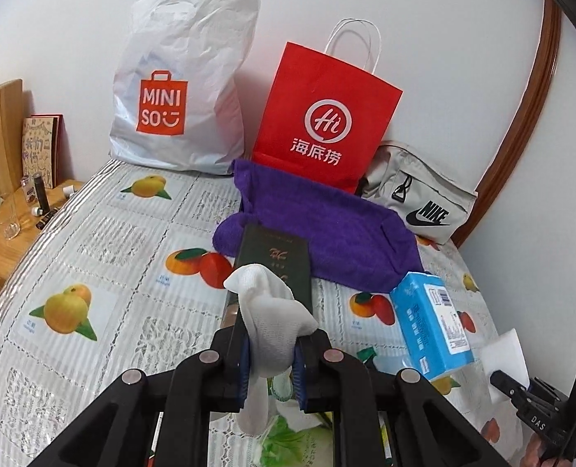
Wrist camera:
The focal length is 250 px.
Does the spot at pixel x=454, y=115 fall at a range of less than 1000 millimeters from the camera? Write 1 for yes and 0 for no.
1
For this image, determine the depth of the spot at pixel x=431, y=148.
Close to 593 millimeters.
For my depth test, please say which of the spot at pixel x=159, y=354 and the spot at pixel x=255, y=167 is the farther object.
The spot at pixel x=255, y=167 sits farther back.
